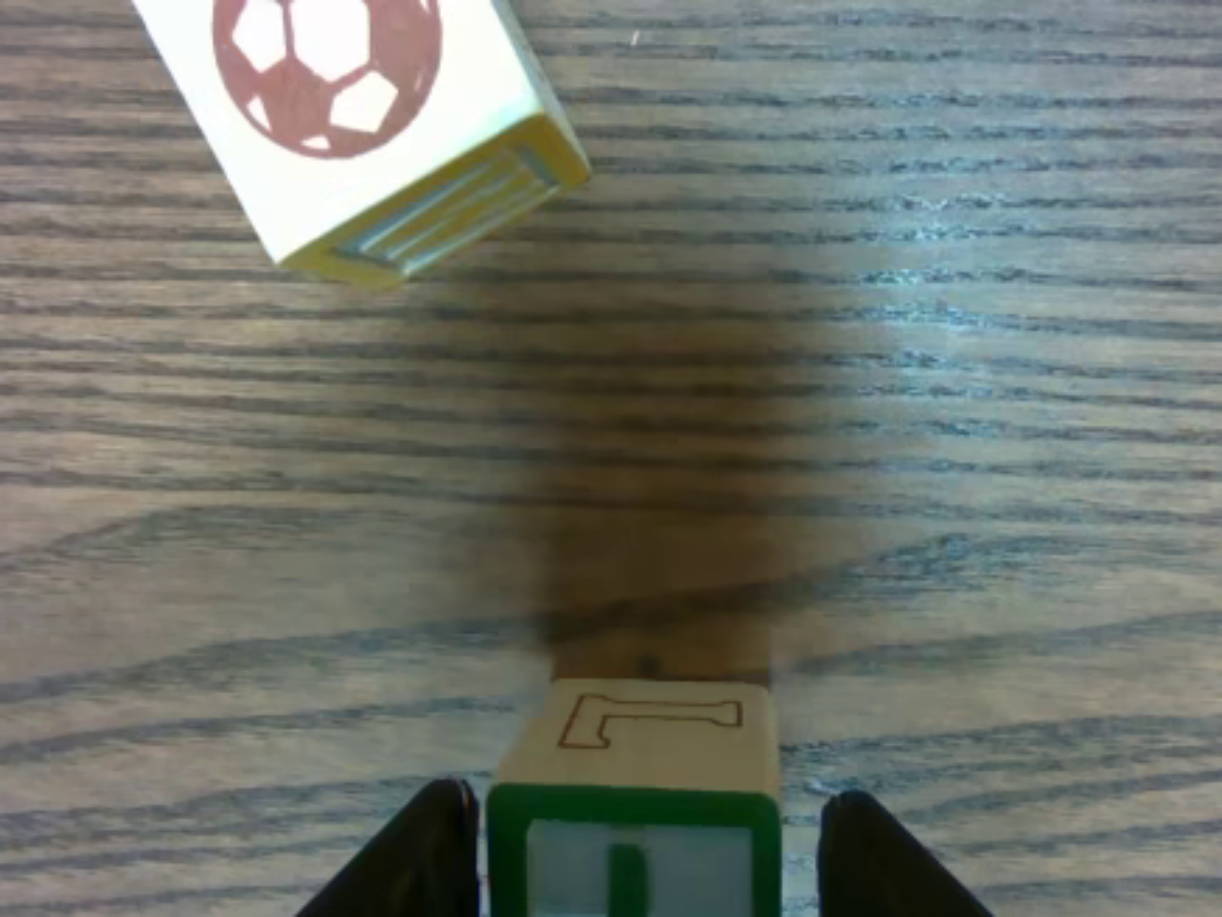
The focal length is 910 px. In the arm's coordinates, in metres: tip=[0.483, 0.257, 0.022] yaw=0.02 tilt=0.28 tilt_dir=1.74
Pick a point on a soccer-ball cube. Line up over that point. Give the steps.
Soccer-ball cube: pixel (357, 113)
Where the gripper would land: (668, 835)
Gap right in the picture ≈ -0.029 m
Gap up in the picture ≈ 0.071 m
Picture right, in the arm's axes = (cos(yaw), sin(yaw)) = (cos(0.02), sin(0.02)) = (1.000, 0.020)
Picture up, in the arm's axes = (-sin(yaw), cos(yaw)) = (-0.020, 1.000)
Move = gap right × picture right + gap up × picture up = -0.029 × (1.000, 0.020) + 0.071 × (-0.020, 1.000) = (-0.030, 0.070) m
Goal = tip + move = (0.483, 0.257) + (-0.030, 0.070) = (0.453, 0.327) m
Distance to move = √((-0.030)² + 0.070²) = 0.076 m
Lined up before moving (within 0.02 m)? 0.076 ≥ 0.02, so no
